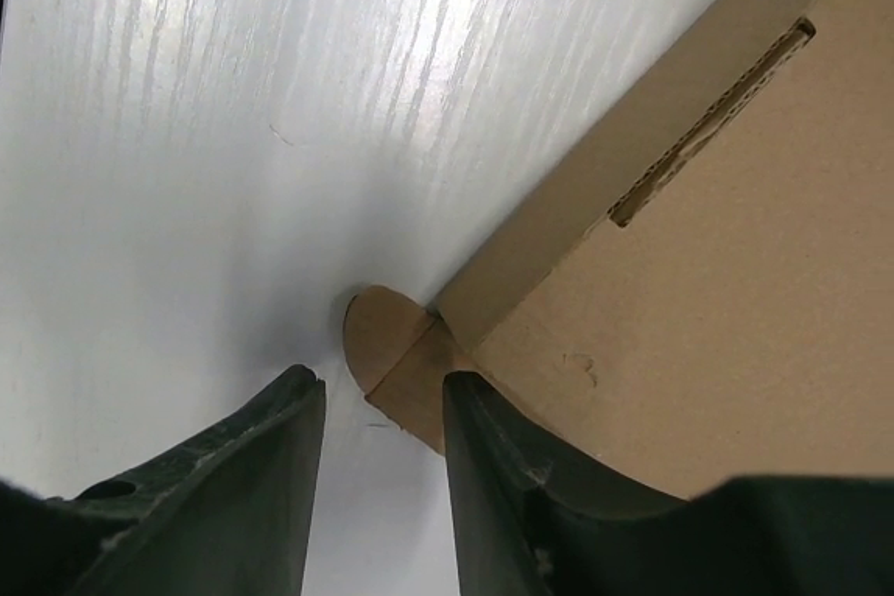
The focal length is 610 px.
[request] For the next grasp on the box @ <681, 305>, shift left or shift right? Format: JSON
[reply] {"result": "right"}
